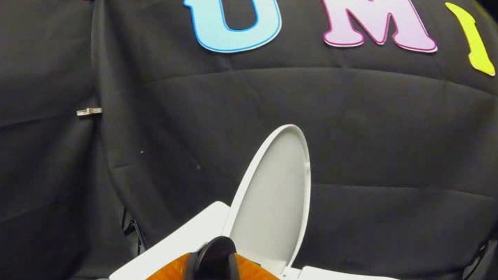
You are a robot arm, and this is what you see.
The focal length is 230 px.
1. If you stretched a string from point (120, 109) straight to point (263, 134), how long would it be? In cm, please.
Approximately 63.5 centimeters.
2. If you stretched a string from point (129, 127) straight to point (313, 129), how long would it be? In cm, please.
Approximately 74.5 centimeters.
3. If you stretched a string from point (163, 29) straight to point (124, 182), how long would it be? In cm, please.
Approximately 78.5 centimeters.
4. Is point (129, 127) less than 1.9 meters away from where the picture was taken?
Yes
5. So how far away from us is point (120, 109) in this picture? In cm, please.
Around 87.2 centimeters.
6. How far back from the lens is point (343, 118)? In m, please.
Somewhere near 0.608 meters.
